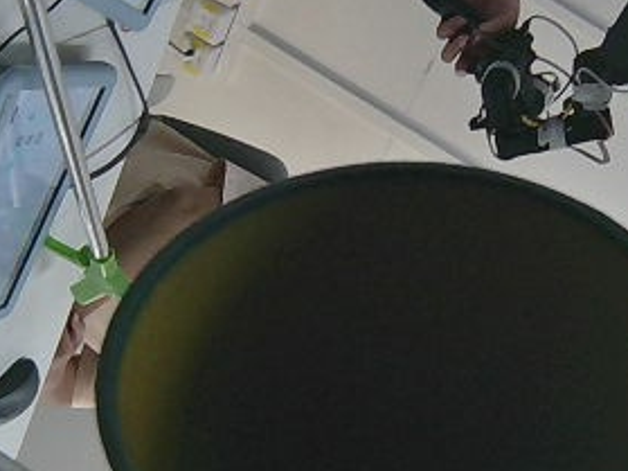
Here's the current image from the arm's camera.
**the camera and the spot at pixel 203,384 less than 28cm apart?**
Yes

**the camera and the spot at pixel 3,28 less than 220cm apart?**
Yes

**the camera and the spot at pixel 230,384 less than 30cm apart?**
Yes

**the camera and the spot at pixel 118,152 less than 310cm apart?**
Yes

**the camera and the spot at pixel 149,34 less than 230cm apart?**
Yes

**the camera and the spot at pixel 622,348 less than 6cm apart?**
No

